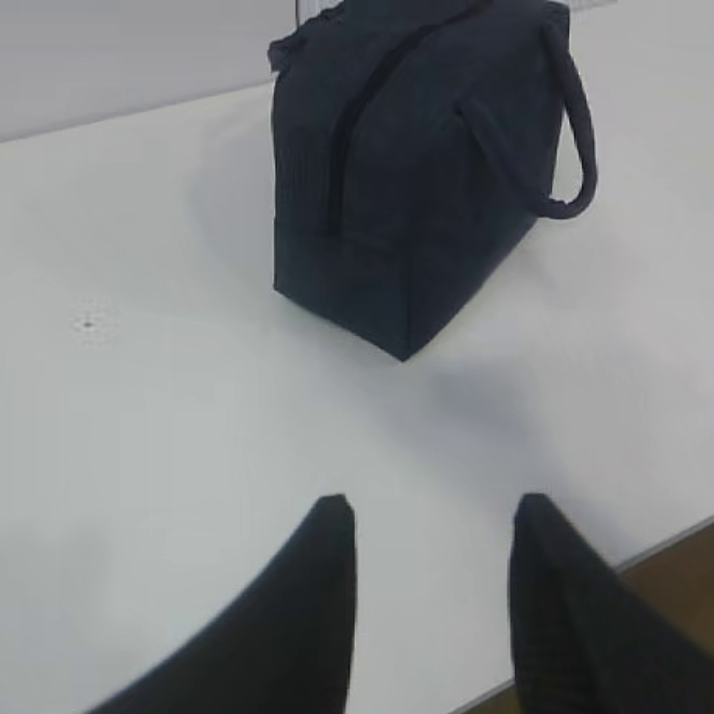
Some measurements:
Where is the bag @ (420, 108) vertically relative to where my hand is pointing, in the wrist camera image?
up by 4.7 cm
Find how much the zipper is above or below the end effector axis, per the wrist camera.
up by 7.0 cm
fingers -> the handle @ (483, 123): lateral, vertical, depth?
right by 3.2 cm, up by 3.8 cm, forward by 36.2 cm
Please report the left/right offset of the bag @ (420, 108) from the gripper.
left by 0.4 cm
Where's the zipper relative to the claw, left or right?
left
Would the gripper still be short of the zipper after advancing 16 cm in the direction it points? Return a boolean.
true
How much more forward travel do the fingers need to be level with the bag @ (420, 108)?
roughly 35.8 cm
